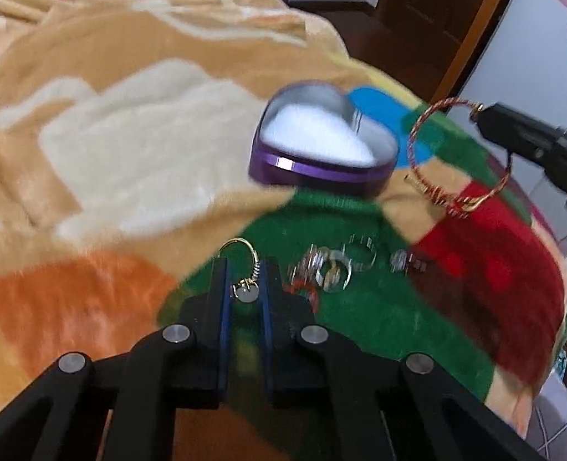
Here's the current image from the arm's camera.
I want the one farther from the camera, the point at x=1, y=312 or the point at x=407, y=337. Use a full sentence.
Of the point at x=1, y=312 and the point at x=407, y=337, the more distant from the viewpoint is the point at x=407, y=337.
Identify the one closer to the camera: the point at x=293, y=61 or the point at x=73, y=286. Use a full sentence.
Of the point at x=73, y=286 and the point at x=293, y=61, the one nearer the lens is the point at x=73, y=286.
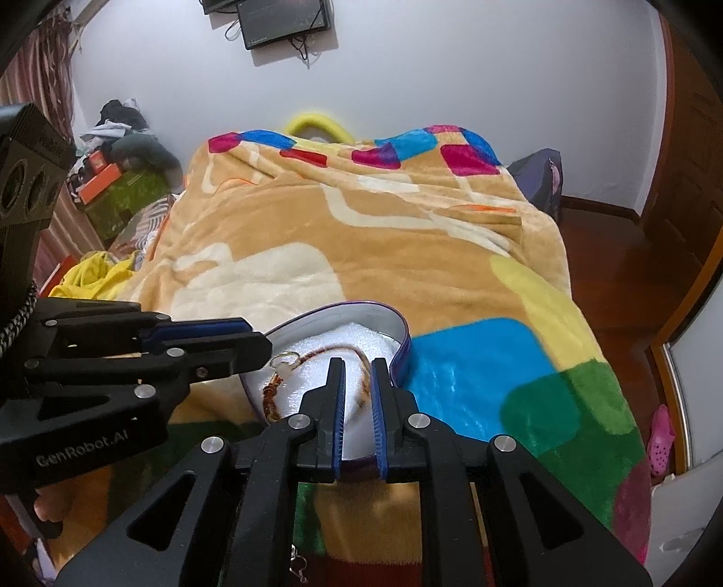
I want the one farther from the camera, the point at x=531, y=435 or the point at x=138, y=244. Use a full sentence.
Of the point at x=531, y=435 and the point at x=138, y=244, the more distant from the viewpoint is the point at x=138, y=244.
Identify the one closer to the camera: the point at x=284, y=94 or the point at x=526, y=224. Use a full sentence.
Of the point at x=526, y=224 and the point at x=284, y=94, the one nearer the lens is the point at x=526, y=224.
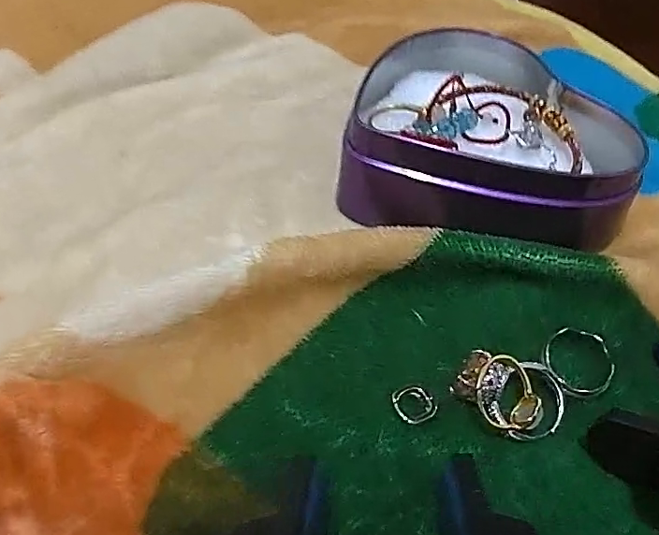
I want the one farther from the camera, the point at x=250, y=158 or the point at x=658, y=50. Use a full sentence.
Of the point at x=250, y=158 and the point at x=658, y=50, the more distant from the viewpoint is the point at x=658, y=50.
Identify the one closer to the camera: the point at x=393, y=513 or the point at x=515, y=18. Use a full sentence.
Of the point at x=515, y=18 and the point at x=393, y=513, the one nearer the lens is the point at x=393, y=513.
